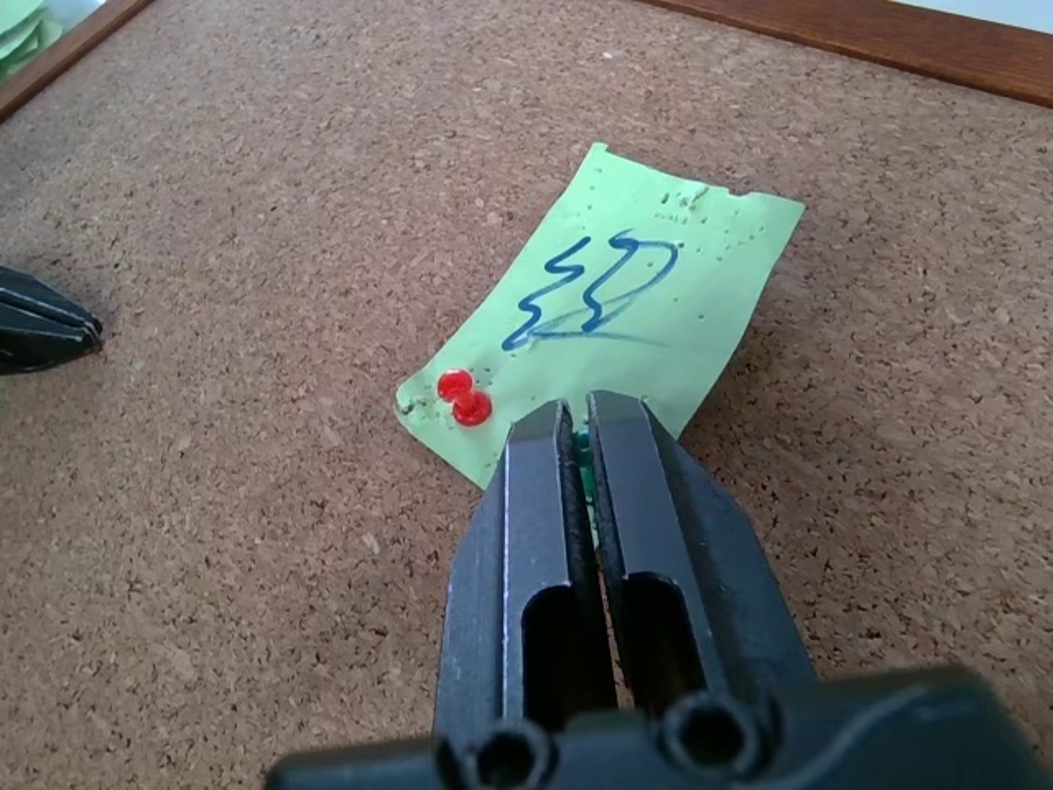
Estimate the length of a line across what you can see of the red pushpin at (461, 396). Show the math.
Actual size ≈ 1.2 cm
Opposite edges: (443, 374), (482, 420)
Size in pixels = √((482 - 443)² + (420 - 374)²) = 60 px
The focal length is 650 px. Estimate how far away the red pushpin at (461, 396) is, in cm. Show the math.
Distance from the camera = focal length × actual size / size in pixels = 650 × 1.2 / 60 = 13.0 cm
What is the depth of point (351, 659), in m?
0.113
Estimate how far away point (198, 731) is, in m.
0.113
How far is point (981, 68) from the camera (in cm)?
13.9
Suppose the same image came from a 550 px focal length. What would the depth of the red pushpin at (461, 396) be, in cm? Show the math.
Distance from the camera = focal length × actual size / size in pixels = 550 × 1.2 / 60 = 11.0 cm
